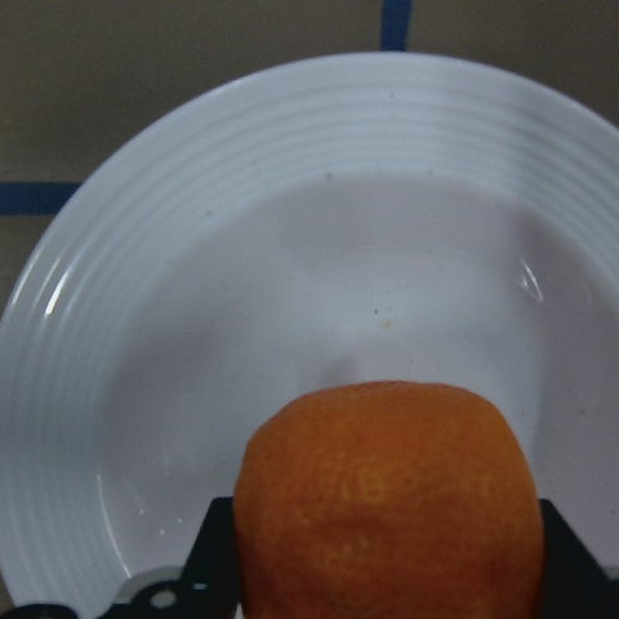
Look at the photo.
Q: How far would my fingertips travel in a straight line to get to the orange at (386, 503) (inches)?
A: About 1.0 in straight-line.
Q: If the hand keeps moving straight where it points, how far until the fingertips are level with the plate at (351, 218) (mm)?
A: About 31 mm, forward only.
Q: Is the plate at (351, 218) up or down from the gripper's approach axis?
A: Go up.
